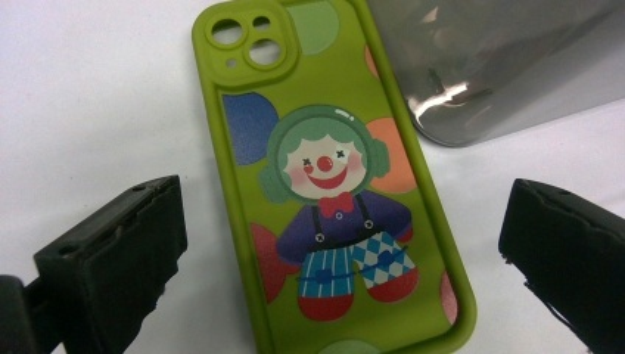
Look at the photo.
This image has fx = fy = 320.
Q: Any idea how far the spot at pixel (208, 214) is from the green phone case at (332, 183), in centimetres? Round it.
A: 5
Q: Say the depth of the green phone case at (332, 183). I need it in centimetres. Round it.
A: 12
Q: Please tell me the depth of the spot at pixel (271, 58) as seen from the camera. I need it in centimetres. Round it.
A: 13
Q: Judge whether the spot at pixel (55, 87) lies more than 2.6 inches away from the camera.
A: yes
